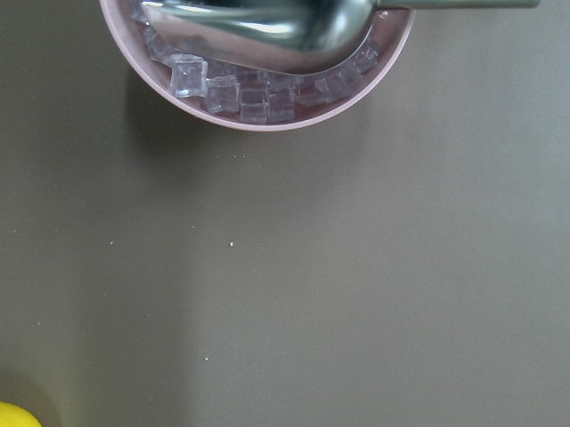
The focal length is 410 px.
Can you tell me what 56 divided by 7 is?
It's 8

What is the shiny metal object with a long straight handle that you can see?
It is a metal scoop.

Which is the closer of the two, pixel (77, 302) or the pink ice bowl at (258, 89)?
pink ice bowl at (258, 89)

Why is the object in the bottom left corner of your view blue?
It isn't blue; it's yellow.

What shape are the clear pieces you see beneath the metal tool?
Roughly cube-shaped

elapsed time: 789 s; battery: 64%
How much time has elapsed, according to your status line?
789 seconds

